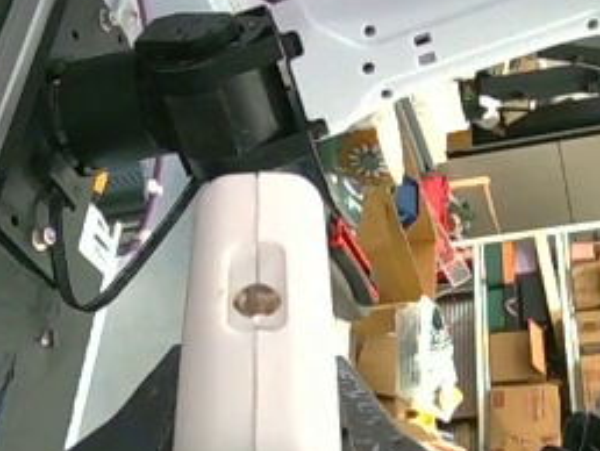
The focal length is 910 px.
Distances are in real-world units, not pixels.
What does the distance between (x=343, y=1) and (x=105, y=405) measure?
0.875ft

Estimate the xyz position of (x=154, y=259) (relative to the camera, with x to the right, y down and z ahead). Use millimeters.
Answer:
(-99, 23, 616)

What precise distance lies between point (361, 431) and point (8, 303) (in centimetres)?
38.4

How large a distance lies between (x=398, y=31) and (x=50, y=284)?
0.228 meters

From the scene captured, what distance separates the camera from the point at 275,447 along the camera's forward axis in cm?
8.4

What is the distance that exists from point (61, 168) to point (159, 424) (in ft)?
1.368

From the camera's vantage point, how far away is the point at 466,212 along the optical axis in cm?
422.0

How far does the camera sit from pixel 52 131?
0.494m

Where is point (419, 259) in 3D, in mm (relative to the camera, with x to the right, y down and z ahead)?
(393, 113, 3013)

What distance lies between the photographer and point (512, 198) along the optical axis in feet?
13.707

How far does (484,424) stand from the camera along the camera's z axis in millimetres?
3581

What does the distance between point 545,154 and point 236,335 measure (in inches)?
168.60

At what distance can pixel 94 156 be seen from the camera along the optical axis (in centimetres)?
50.9

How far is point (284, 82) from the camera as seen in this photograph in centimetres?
45.1

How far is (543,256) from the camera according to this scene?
153.36 inches

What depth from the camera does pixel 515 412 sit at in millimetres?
3582

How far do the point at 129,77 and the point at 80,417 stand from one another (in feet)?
0.623

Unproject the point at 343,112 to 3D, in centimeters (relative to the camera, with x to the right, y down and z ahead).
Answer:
(2.2, -5.7, 46.7)
